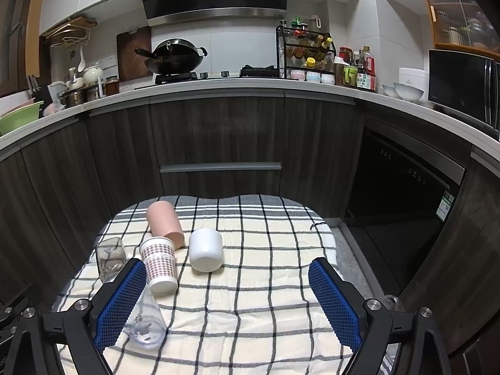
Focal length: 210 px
To bring the spice rack @ (x=286, y=41) to the pink cup @ (x=161, y=217), should the robot move it toward the left or the right side of the image? left
To reach the white cup @ (x=206, y=242), does the spice rack @ (x=286, y=41) need to go left or right, judging by the image? left
Direction check: does moving the checked cloth @ (x=250, y=341) to the pink cup @ (x=161, y=217) mean going left or right in the image? left
With respect to the pink cup @ (x=161, y=217), where is the spice rack @ (x=286, y=41) in depth from the camera: farther or closer? farther
For grasp planning: is the width of the white cup @ (x=206, y=242) more than 11 centimetres? no
